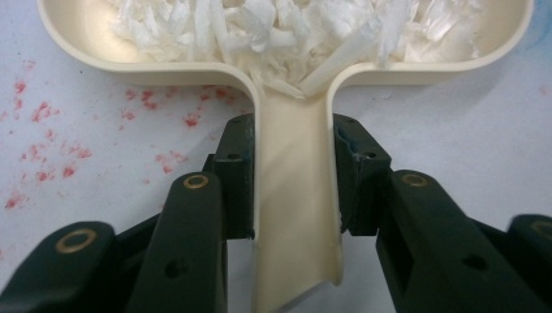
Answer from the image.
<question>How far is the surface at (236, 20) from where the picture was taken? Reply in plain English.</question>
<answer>9.2cm from the camera.</answer>
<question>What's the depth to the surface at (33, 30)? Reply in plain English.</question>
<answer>Estimated at 11.8cm.</answer>
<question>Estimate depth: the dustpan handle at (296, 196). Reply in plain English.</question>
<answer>Estimated at 9.9cm.</answer>
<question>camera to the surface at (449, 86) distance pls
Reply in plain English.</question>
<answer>About 12.0cm.</answer>
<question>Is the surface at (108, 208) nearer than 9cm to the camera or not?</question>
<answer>nope</answer>
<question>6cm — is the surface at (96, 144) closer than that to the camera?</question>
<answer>nope</answer>
